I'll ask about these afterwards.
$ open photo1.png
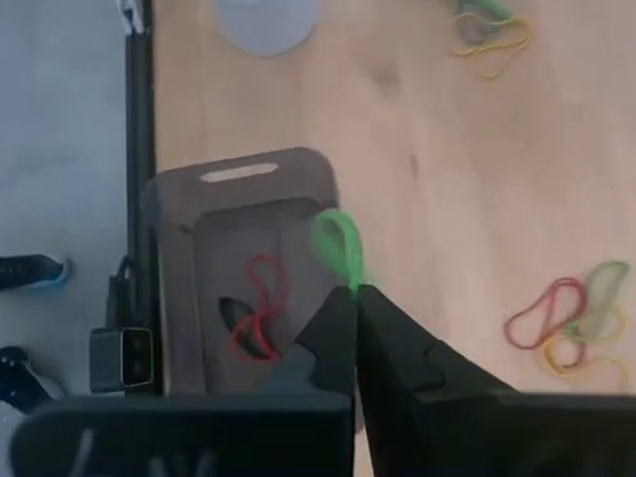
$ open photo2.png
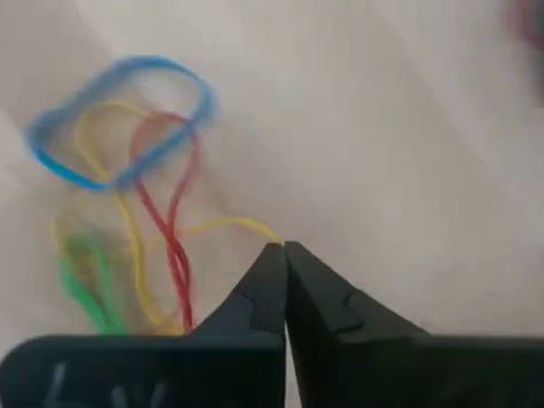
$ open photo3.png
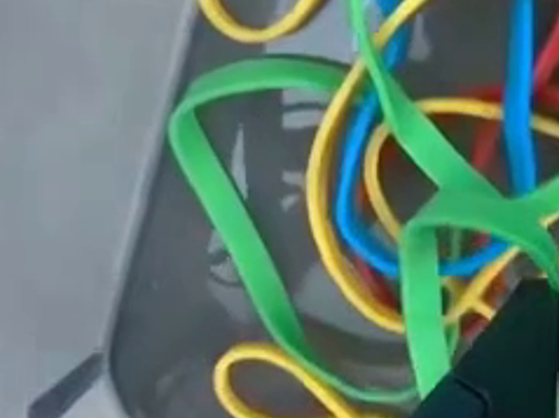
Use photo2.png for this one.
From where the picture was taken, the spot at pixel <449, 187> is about fifteen centimetres away.
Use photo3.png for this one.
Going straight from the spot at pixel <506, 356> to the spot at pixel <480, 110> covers six centimetres.
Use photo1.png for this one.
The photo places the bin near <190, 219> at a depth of thirty-eight centimetres.
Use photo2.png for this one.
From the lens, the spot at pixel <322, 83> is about fourteen centimetres away.
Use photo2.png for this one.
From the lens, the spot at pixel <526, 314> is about sixteen centimetres away.
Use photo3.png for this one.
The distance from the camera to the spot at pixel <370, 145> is thirteen centimetres.
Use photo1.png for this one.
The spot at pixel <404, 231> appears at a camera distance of thirty-seven centimetres.
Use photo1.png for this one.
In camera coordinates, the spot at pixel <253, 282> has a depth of thirty-seven centimetres.
